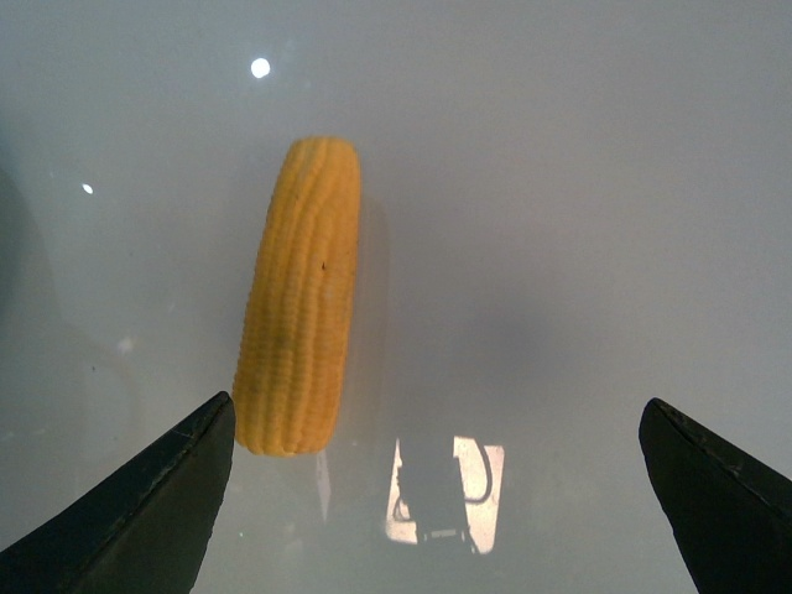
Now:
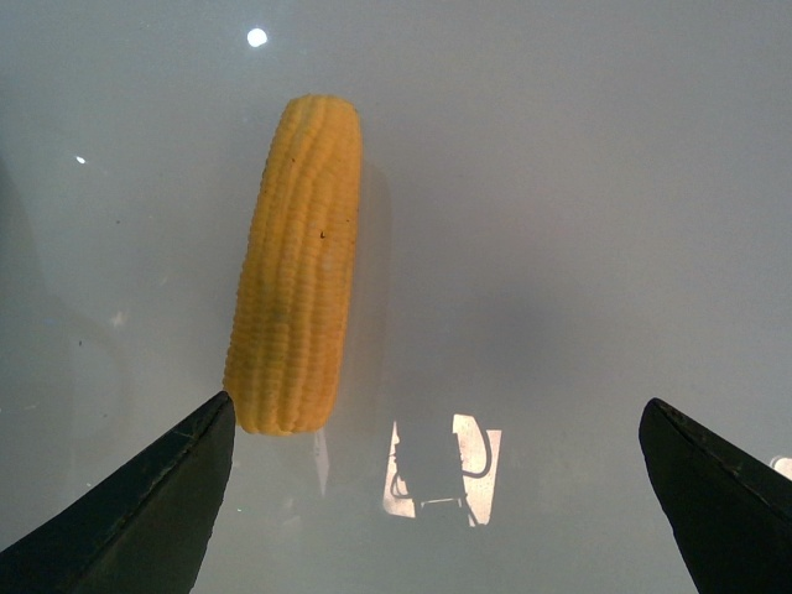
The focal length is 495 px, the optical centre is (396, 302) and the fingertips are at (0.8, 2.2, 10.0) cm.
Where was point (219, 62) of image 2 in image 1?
[225, 92]
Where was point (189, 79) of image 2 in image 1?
[198, 110]
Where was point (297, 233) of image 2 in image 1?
[300, 265]
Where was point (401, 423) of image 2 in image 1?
[403, 445]
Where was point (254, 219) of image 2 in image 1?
[260, 252]
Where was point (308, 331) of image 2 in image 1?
[311, 356]
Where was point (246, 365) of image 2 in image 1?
[252, 389]
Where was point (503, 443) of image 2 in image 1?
[504, 462]
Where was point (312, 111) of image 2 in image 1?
[314, 152]
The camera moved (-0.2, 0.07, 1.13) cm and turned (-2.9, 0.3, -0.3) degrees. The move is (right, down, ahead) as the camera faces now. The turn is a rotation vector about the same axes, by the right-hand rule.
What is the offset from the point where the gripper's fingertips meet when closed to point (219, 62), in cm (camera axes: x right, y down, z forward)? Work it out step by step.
Match in image 1: (225, 92)
Lens distortion: small, but the parallax is too slight for a reliable depth
Depth by eye ~ 27.0 cm
Right of the camera ~ -9.8 cm
Down from the camera ~ -13.3 cm
Offset = (right, down, depth) - fingertips = (-9.8, -13.3, 27.0) - (0.8, 2.2, 10.0) = (-10.6, -15.5, 17.0) cm
Between the fingers? no
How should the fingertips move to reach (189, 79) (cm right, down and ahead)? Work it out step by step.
Match in image 1: (198, 110)
Lens distortion: small
Corrected for the turn = (198, 110) rotated by (2.9, -0.3, 0.3) degrees = (192, 79)
Disparity in x = 192 - 189 = 3 px, too small to triangulate
Depth by eye ~ 27.0 cm
Right of the camera ~ -11.4 cm
Down from the camera ~ -12.3 cm
Offset = (right, down, depth) - fingertips = (-11.4, -12.3, 27.0) - (0.8, 2.2, 10.0) = (-12.2, -14.5, 17.0) cm
Between the fingers? no
